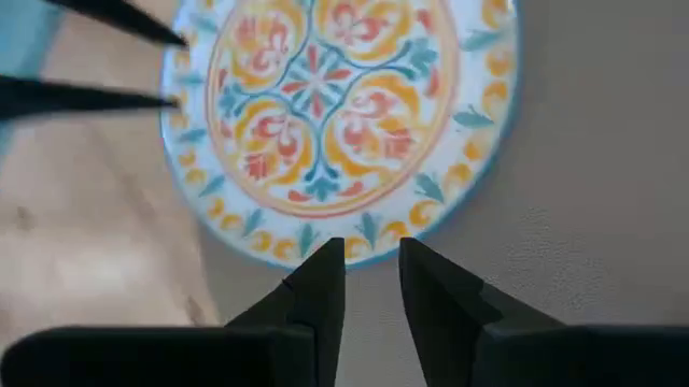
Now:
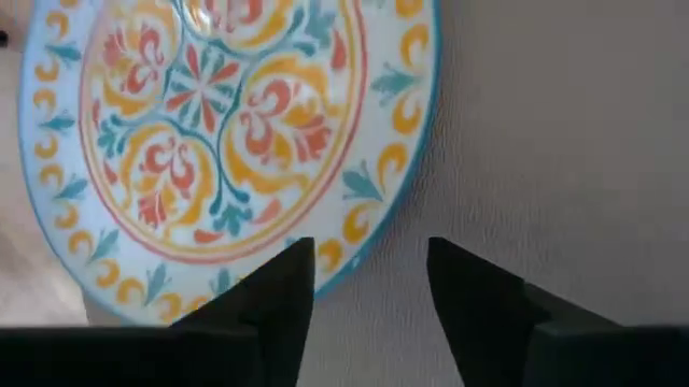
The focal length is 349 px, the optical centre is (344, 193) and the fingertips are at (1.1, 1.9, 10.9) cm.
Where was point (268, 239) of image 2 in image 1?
[348, 209]
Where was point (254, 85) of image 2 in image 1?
[360, 91]
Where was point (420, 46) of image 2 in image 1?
[499, 99]
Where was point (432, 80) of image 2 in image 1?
[501, 127]
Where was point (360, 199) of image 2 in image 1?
[427, 197]
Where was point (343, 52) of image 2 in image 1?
[437, 85]
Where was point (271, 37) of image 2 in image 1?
[382, 57]
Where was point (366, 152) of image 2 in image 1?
[438, 164]
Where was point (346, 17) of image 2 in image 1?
[445, 58]
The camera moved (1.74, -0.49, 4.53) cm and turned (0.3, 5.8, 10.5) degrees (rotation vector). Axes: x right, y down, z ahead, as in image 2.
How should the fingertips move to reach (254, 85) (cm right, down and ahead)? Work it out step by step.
Match in image 1: (360, 91)
Lens distortion: small
Corrected for the turn = (360, 91) rotated by (-0.3, -5.8, -10.5) degrees = (306, 95)
Shift in x = 306 − 254 = 52 px
Pixels from centre = 306 − 344 = -38 px
Depth = (focal length × move right − pixels from centre × move ahead) / shift = (349 × 1.74 − (-38) × 4.53) / 52 = (607.26 − (-172.14)) / 52 = 779.4 / 52 = 15.0 cm
Right of the camera = (x − centre x) × depth / focal length = (254 − 344) × 15.0 / 349 = -3.9 cm
Down from the camera = (y − centre y) × depth / focal length = (85 − 193) × 15.0 / 349 = -4.6 cm
From the fingertips = (right, down, depth) − fingertips = (-3.9, -4.6, 15.0) − (1.1, 1.9, 10.9) = (-5.0, -6.5, 4.1) cm
Would the fingertips close on that exact spot? no
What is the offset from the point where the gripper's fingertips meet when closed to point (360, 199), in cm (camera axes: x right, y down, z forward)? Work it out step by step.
Match in image 1: (427, 197)
Lens distortion: small
Corrected for the turn = (427, 197) rotated by (-0.3, -5.8, -10.5) degrees = (390, 187)
Shift in x = 390 − 360 = 30 px
Pixels from centre = 390 − 344 = 46 px
Depth = (focal length × move right − pixels from centre × move ahead) / shift = (349 × 1.74 − 46 × 4.53) / 30 = (607.26 − 208.38) / 30 = 398.88 / 30 = 13.3 cm
Right of the camera = (x − centre x) × depth / focal length = (360 − 344) × 13.3 / 349 = 0.6 cm
Down from the camera = (y − centre y) × depth / focal length = (199 − 193) × 13.3 / 349 = 0.2 cm
From the fingertips = (right, down, depth) − fingertips = (0.6, 0.2, 13.3) − (1.1, 1.9, 10.9) = (-0.5, -1.7, 2.4) cm
Would the fingertips close on that exact spot? no
